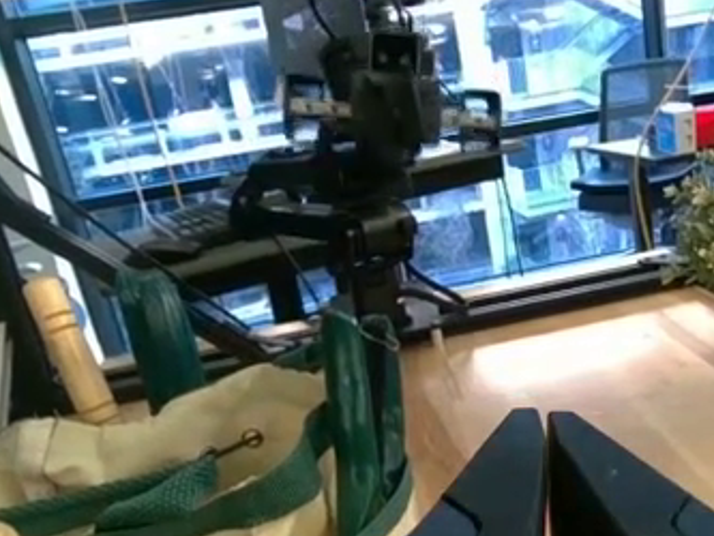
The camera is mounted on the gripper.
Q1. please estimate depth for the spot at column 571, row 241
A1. Around 3.636 metres.

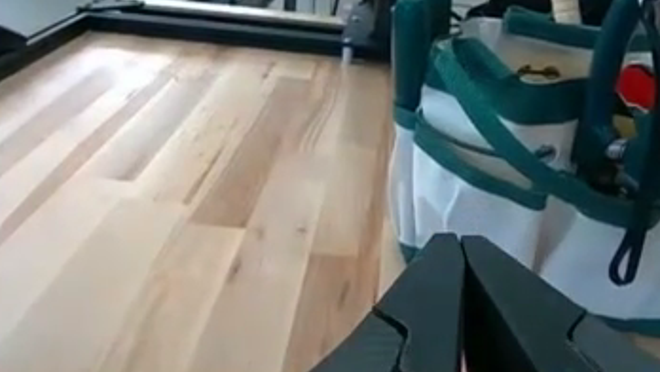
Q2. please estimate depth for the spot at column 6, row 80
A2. Around 0.682 metres.

